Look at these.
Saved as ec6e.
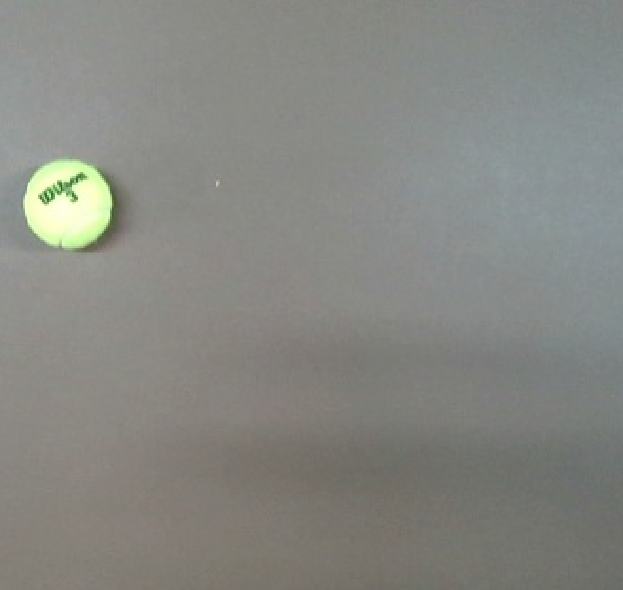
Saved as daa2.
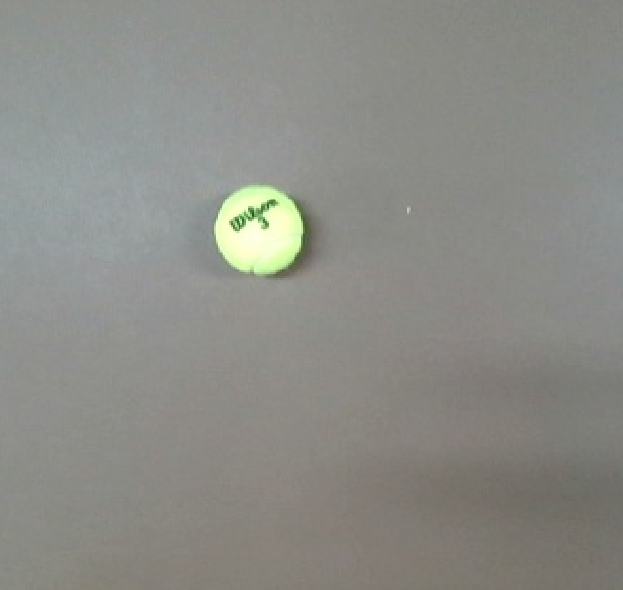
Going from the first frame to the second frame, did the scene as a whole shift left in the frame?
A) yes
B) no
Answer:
B)
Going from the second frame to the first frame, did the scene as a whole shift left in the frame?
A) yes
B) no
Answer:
A)
